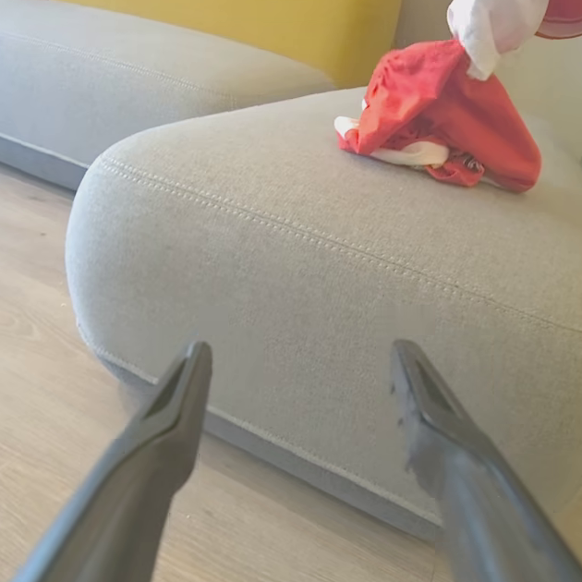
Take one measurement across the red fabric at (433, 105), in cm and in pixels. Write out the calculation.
Physical size: about 16.5 cm
Edge pixels: (368, 85), (531, 136)
Apparent size = sqrt((531 - 368)^2 + (136 - 85)^2) = 171 px
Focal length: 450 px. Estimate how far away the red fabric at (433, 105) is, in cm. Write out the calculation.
Depth = focal length * physical size / apparent size = 450 * 16.5 / 171 = 43.4 cm
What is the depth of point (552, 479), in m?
0.37
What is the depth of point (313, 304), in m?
0.38
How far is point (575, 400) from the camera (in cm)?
34.0
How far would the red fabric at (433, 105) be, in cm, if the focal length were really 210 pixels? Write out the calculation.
Depth = focal length * physical size / apparent size = 210 * 16.5 / 171 = 20.3 cm
